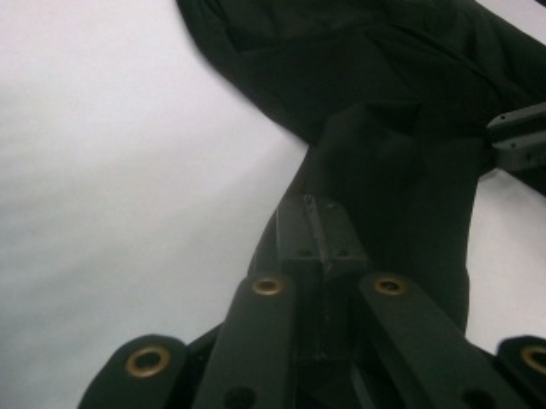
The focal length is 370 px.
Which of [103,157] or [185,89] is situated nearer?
[103,157]

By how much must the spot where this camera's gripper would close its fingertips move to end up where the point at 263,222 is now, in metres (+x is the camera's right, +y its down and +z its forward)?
(-0.014, 0.002, 0.089)

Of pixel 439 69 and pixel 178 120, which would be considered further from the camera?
pixel 439 69

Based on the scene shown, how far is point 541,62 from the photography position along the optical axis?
0.365 meters

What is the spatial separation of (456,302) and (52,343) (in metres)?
0.195

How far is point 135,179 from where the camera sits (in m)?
0.201

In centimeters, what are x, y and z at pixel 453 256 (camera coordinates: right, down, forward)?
(10.5, 3.0, 21.7)

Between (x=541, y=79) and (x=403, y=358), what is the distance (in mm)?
407

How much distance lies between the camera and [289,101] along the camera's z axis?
257 mm

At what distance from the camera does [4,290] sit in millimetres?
156

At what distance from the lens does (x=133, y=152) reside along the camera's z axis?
0.211 metres

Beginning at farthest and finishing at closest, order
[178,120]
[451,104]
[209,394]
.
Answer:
[451,104]
[178,120]
[209,394]

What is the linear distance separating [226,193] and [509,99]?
0.853 ft

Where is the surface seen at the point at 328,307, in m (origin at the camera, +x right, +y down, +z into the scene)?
(0.012, 0.023, 0.081)

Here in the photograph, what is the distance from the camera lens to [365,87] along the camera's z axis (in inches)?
10.72

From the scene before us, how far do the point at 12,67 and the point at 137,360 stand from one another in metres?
0.247

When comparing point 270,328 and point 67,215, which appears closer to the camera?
point 270,328

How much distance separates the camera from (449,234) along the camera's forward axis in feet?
0.739

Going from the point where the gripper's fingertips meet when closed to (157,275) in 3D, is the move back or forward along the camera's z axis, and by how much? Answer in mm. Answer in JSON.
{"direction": "forward", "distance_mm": 60}

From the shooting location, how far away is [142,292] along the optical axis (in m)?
0.168

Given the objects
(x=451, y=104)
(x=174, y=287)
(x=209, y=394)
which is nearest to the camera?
(x=209, y=394)

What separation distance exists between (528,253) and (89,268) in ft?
0.827

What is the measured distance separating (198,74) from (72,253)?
0.152 metres

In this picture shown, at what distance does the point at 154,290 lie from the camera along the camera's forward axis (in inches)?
6.67

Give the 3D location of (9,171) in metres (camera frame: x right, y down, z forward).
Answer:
(-0.135, -0.017, 0.188)

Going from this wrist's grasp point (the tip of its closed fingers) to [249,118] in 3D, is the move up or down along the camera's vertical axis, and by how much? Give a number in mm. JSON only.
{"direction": "up", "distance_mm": 65}

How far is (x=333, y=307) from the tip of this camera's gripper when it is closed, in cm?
3.6
